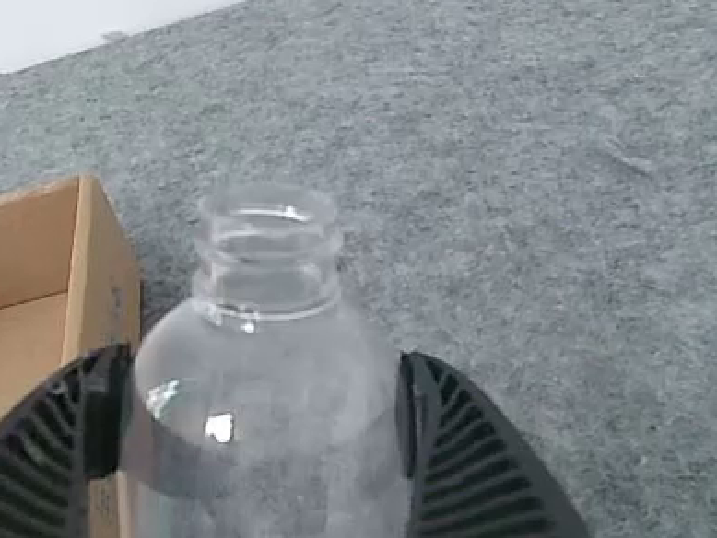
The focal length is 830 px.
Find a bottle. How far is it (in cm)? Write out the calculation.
Location: (262, 459)
Edges: (128, 413), (395, 413)
Size in pixels = 395 - 128 = 267 px
Physical size ≈ 3.8 cm
Depth = focal length · physical size / size in pixels = 830 · 3.8 / 267 = 11.8 cm
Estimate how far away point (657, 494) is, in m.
0.223
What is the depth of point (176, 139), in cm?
39.5
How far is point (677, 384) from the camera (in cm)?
24.4
